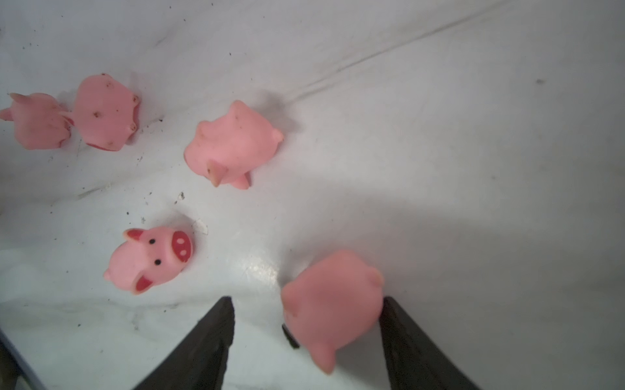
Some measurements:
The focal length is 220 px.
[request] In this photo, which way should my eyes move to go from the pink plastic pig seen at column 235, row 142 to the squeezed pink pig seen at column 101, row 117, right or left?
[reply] left
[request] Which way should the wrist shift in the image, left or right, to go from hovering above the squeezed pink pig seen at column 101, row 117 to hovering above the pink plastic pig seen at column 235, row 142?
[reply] right
